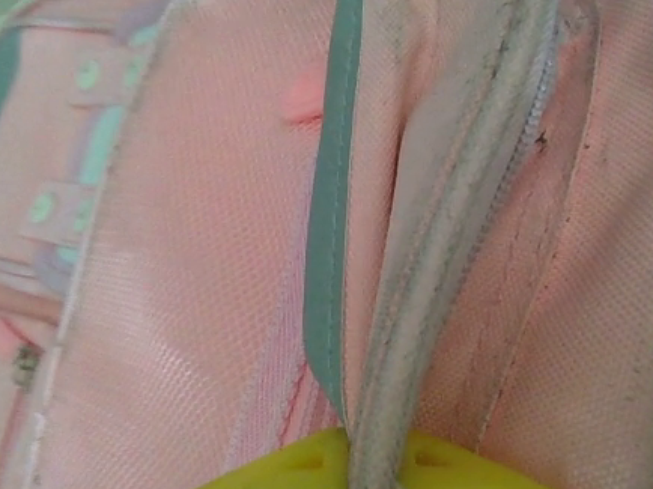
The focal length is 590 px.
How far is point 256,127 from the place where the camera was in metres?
0.15

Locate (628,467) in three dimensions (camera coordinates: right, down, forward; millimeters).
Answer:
(40, 29, 75)

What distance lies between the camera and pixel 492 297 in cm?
9.8

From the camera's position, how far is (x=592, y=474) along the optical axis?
78mm

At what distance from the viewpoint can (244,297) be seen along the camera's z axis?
139mm

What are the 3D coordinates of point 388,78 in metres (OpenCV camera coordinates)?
(0.012, -0.032, 0.112)

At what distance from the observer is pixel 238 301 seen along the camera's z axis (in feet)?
0.46

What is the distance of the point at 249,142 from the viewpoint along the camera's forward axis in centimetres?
15.0

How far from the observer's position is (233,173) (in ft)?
0.49

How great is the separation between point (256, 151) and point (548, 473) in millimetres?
99

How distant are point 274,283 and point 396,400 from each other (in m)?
0.06

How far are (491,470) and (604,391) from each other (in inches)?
0.83

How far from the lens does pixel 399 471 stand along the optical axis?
0.07 meters

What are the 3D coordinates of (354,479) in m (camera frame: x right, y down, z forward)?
(0.004, 0.029, 0.074)

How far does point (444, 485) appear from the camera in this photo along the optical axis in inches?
2.82
